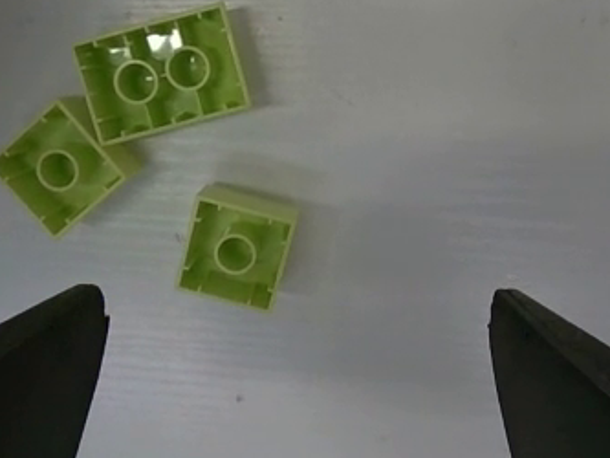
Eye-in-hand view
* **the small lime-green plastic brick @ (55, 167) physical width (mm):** 29
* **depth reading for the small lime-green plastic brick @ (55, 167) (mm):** 223
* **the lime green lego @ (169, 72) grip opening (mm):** 31
